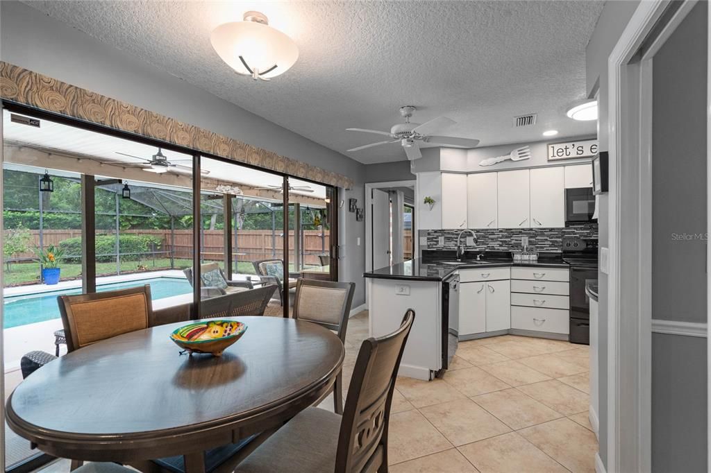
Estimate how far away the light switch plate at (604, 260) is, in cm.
170.0
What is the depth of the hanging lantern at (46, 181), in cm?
201.0
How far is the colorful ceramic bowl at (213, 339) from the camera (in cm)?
146.8
